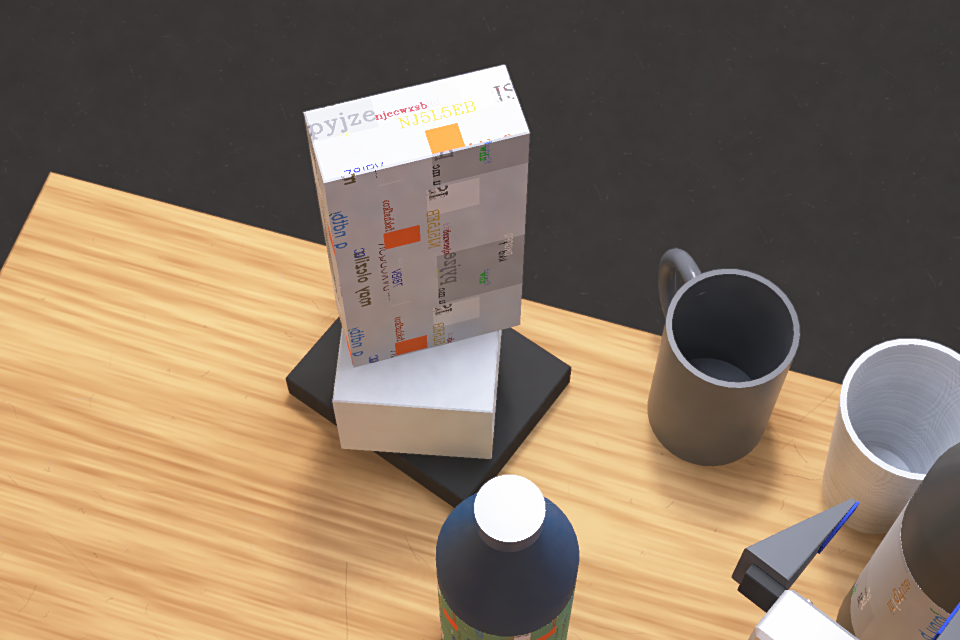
Is the gap between the camera and the box at (423, 212) smaller than 100 centimetres? Yes or no?
Yes
Work out how far the cup at (894, 425) is from the camera's viewpoint.
Somewhere near 87.9 centimetres.
Work out how far the point at (575, 229) is from the camera's viewpoint.
Looks like 206.0 centimetres.
Camera-to-point at (477, 624) range?
Maybe 73.1 centimetres.
How far does the point at (440, 299) lie from the point of view of this shot?
79.4 centimetres or so.
How far is the mug at (724, 346) from where the picture was taken?
The camera is 91.0 centimetres from the mug at (724, 346).
